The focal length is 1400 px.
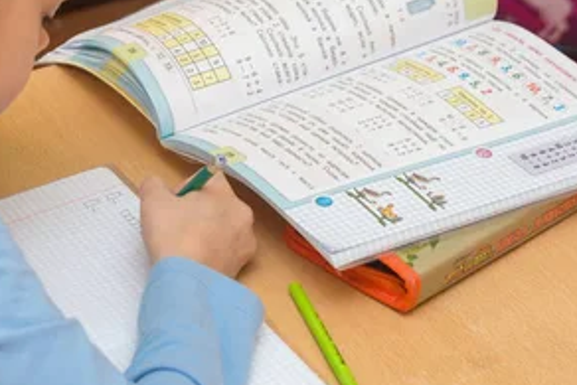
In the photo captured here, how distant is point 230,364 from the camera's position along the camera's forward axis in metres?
0.86

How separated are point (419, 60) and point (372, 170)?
164 millimetres

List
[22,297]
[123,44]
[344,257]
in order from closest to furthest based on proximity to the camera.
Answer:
[22,297] < [344,257] < [123,44]

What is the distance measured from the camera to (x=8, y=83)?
2.87 ft

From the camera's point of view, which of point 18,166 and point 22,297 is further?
point 18,166

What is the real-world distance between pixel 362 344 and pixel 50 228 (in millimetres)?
238

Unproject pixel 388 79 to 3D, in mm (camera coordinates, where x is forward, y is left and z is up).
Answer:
(1102, -78, 88)

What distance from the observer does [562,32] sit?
2288mm

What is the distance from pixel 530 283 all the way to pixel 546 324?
0.04 m

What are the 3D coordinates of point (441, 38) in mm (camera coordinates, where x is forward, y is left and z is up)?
(1160, -125, 127)

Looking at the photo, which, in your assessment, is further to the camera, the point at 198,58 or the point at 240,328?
the point at 198,58

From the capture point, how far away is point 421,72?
1.11m

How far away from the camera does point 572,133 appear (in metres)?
1.05

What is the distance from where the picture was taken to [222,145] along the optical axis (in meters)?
1.02

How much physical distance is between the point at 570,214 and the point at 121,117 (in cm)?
36

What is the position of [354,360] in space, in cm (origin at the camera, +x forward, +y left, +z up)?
(89, -4, -11)

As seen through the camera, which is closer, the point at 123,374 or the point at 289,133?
the point at 123,374

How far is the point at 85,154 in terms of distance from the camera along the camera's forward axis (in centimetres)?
107

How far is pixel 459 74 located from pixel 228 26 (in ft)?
0.61

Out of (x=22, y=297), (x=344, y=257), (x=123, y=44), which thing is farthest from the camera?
(x=123, y=44)

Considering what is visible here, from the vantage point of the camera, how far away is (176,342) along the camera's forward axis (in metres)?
0.83

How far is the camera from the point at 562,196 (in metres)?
1.01

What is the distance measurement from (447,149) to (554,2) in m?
1.31
